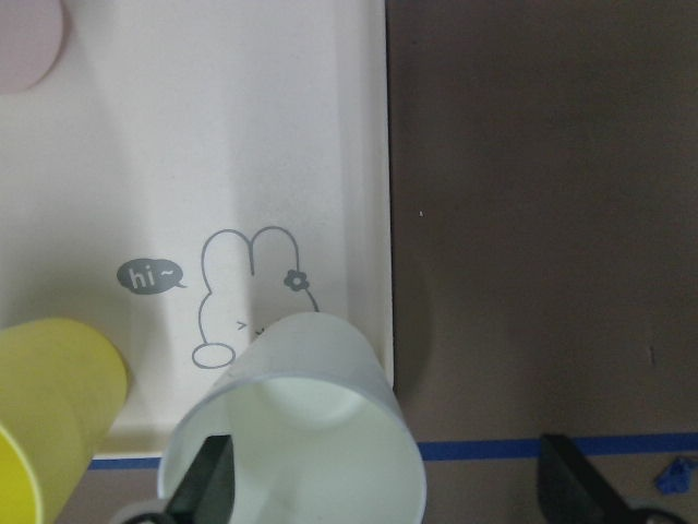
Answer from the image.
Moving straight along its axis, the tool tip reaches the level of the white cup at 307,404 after 7.0 centimeters.
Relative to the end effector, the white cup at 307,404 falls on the left.
